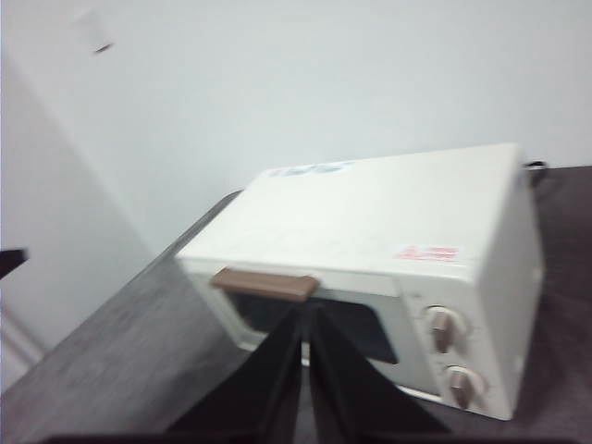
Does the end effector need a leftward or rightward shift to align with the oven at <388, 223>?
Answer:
Right
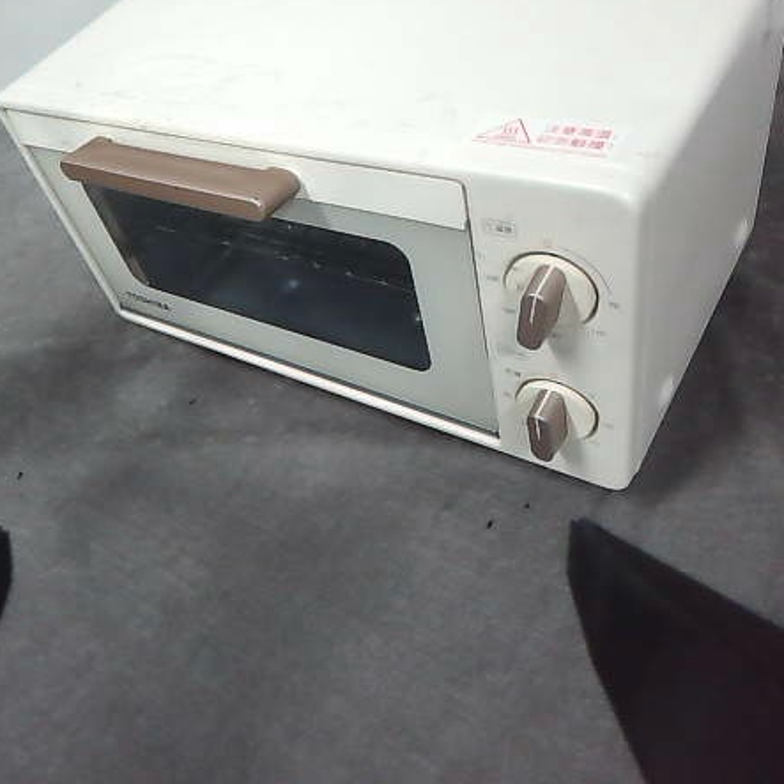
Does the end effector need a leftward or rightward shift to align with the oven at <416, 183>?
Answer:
Right
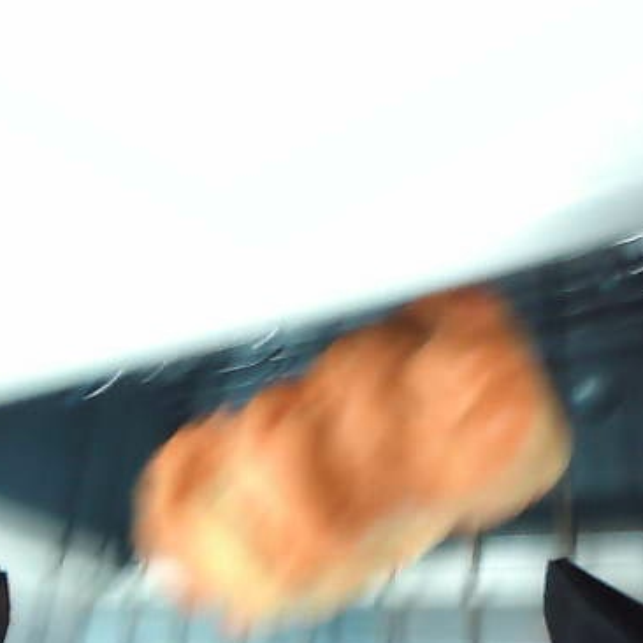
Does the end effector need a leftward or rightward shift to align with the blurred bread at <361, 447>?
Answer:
Right
